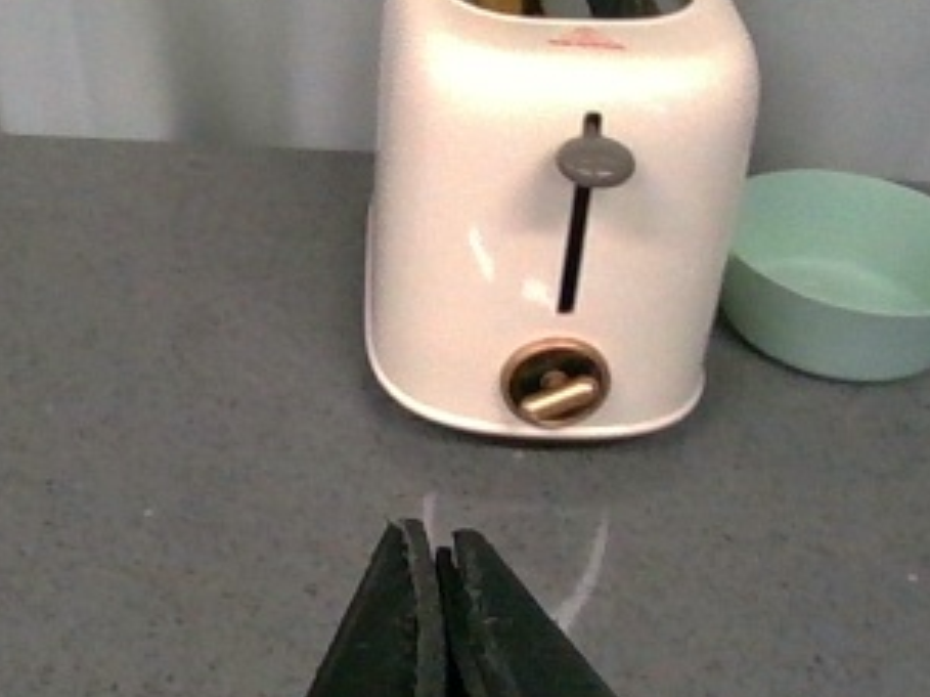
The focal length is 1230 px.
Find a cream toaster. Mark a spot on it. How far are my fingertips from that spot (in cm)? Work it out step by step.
Where the fingertips would meet: pixel (422, 573), depth: about 10.2 cm
Cream toaster: pixel (566, 145), depth: about 38.2 cm
Ahead = object depth - fingertip depth = 38.2 - 10.2 = 28.0 cm
Right of the fingertips: about 6.9 cm
Down from the fingertips: about -7.4 cm
Distance = sqrt(ahead^2 + right^2 + down^2) = sqrt(28.0^2 + 6.9^2 + (-7.4)^2) = 29.8 cm
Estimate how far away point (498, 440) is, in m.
0.490
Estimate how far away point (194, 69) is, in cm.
68.7
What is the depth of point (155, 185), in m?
0.674
